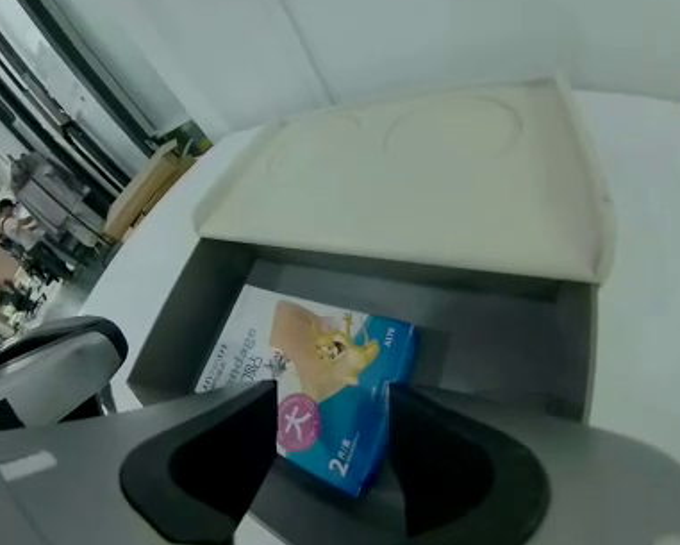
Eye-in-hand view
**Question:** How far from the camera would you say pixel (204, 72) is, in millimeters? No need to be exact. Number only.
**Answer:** 468

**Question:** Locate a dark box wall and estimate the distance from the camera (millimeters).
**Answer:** (509, 311), 134 mm

